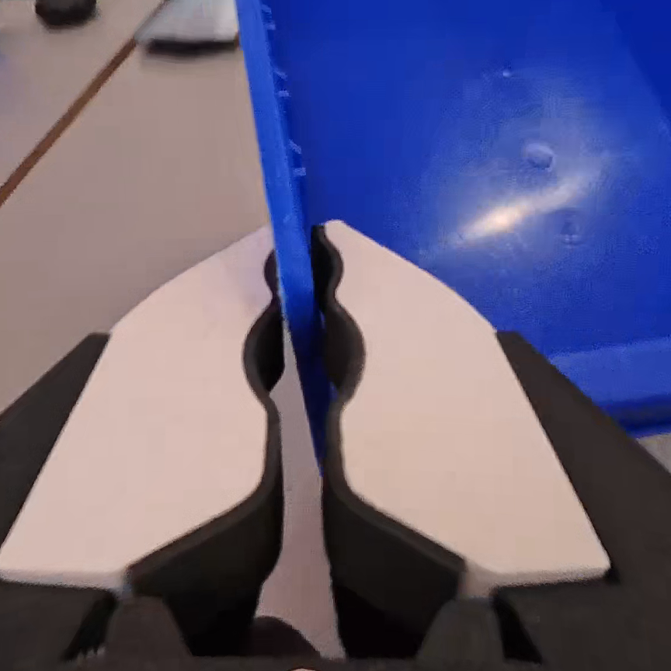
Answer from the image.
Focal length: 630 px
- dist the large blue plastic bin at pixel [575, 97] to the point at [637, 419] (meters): 0.15
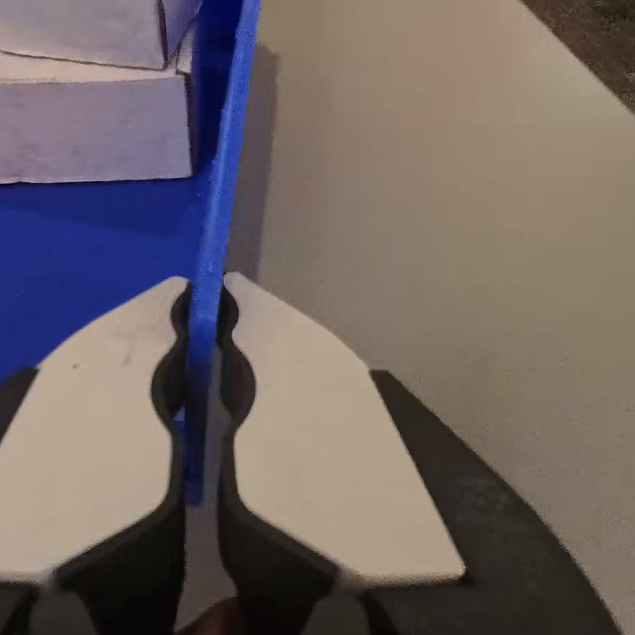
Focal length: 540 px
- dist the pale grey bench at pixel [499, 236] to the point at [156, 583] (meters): 0.21
